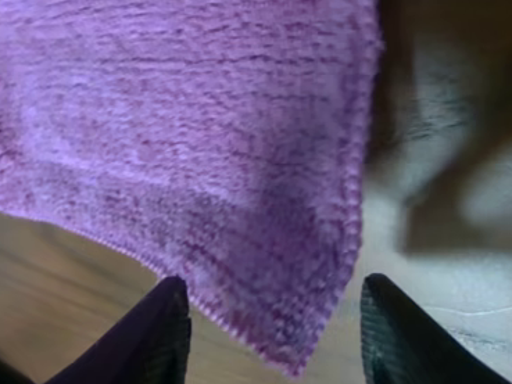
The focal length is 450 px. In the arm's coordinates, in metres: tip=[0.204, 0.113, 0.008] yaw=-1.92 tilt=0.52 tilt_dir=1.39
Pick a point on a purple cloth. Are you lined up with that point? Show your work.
Purple cloth: pixel (104, 56)
Going straight down, the gripper lands at: (288, 281)
Offset right in the picture ≈ -0.058 m
Offset up in the picture ≈ 0.040 m
Picture right, in the arm's axes = (cos(yaw), sin(yaw)) = (cos(-1.92), sin(-1.92)) = (-0.342, -0.940)
Picture up, in the arm's axes = (-sin(yaw), cos(yaw)) = (0.940, -0.342)
Move = offset right × picture right + offset up × picture up = -0.058 × (-0.342, -0.940) + 0.040 × (0.940, -0.342) = (0.057, 0.041) m
Target = tip + move = (0.204, 0.113) + (0.057, 0.041) = (0.261, 0.154) m
Length of the move = √(0.057² + 0.041²) = 0.070 m
Lined up (within 0.02 m)? 0.070 ≥ 0.02, so no
